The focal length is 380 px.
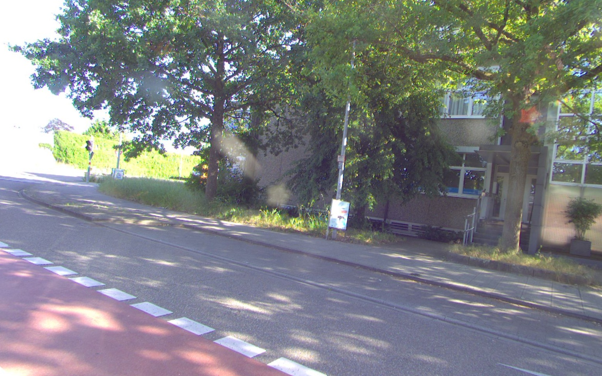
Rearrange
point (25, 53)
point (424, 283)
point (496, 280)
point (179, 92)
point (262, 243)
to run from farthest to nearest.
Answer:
point (179, 92), point (25, 53), point (262, 243), point (496, 280), point (424, 283)

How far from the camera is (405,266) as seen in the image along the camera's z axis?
8990 millimetres

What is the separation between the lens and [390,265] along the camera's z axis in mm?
8914

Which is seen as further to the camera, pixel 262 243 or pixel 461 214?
pixel 461 214

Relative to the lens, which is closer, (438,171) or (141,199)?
(438,171)

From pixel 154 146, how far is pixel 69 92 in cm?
537

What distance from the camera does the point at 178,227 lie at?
473 inches

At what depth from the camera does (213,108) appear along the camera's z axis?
67.2ft

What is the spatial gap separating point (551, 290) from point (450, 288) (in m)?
2.41

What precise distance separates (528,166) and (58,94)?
16.1 m

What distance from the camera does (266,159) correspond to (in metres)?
25.4

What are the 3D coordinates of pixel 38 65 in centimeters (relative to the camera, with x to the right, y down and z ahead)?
(-786, -352, 1214)

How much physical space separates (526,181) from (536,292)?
3616mm

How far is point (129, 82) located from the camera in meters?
17.4

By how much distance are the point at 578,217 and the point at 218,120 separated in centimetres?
1472

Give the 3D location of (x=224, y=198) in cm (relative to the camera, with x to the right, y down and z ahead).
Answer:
(-350, 48, 1797)

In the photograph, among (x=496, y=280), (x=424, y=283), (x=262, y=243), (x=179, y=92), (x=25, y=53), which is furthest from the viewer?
(x=179, y=92)

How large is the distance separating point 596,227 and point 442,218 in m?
6.27

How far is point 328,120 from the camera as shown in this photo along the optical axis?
1336 cm

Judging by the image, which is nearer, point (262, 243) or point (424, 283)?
point (424, 283)

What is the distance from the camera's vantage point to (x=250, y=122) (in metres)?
21.5

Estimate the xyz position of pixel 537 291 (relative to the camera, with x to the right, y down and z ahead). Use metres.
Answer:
(4.88, 2.06, 7.62)

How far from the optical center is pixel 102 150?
68.3 m
